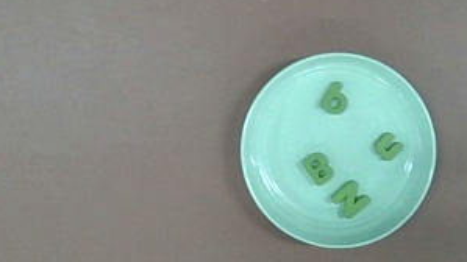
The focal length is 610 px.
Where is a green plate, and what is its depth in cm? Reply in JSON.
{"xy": [299, 117], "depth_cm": 64.1}
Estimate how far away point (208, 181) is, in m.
0.643
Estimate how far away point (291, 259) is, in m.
0.641
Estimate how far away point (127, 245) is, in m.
0.640
